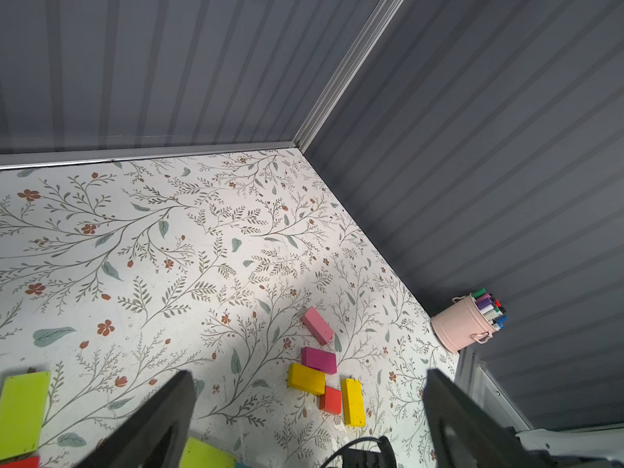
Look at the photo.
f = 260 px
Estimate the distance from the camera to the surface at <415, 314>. 67.5 centimetres.
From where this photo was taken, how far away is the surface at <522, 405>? 69.3 centimetres.
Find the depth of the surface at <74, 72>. 33.8 centimetres.
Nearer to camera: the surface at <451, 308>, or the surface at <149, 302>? The surface at <149, 302>.
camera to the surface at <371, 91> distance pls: 69.8 centimetres.
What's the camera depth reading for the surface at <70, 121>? 38.0 centimetres.
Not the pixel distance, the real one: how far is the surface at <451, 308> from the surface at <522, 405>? 31.6 centimetres.
